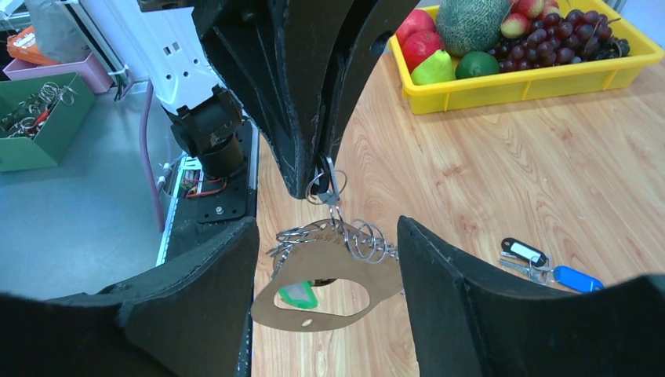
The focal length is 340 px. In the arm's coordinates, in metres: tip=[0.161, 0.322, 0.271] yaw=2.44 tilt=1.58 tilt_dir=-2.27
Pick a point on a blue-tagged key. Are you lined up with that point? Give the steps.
Blue-tagged key: at (568, 276)
Where the gripper would land if lowered straight down: (315, 227)
Offset right in the picture ≈ 0.246 m
Offset up in the picture ≈ 0.077 m (measured parallel to the ground, though from here the point appears below the landing spot)
Picture right, in the arm's axes = (cos(yaw), sin(yaw)) = (cos(2.44), sin(2.44)) = (-0.764, 0.645)
Picture up, in the arm's axes = (-sin(yaw), cos(yaw)) = (-0.645, -0.764)
Move = offset right · picture right + offset up · picture up = 0.246 · (-0.764, 0.645) + 0.077 · (-0.645, -0.764) = (-0.238, 0.100) m
Goal = tip + move = (0.161, 0.322) + (-0.238, 0.100) = (-0.077, 0.422) m
Distance to move = √((-0.238)² + 0.100²) = 0.258 m
Lined up (within 0.02 m)? 0.258 ≥ 0.02, so no
